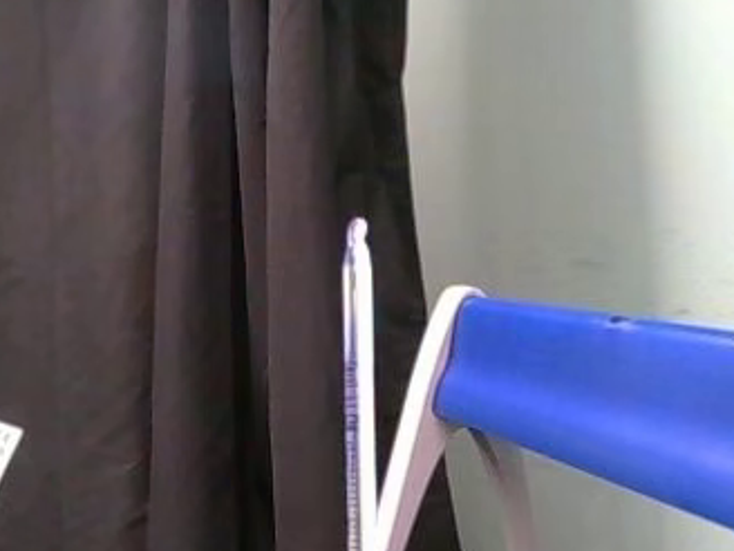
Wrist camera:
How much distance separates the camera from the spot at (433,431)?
roughly 50.0 cm

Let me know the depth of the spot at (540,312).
roughly 43.7 cm

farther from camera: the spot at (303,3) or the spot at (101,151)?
the spot at (101,151)

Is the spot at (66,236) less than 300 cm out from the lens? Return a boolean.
true

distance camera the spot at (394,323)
roughly 103.9 cm

